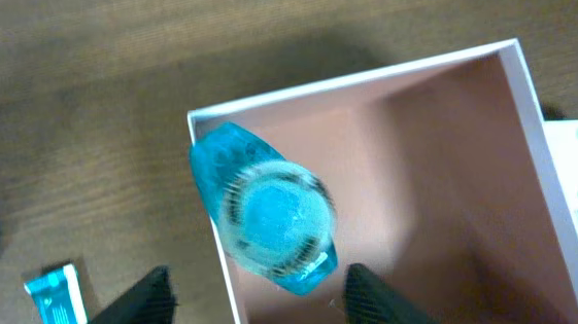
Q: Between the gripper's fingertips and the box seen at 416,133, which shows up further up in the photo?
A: the box seen at 416,133
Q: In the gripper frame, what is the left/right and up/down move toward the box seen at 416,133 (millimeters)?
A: 128 millimeters to the right; 26 millimeters down
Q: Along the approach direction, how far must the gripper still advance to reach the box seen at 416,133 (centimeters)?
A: 18.9 centimeters
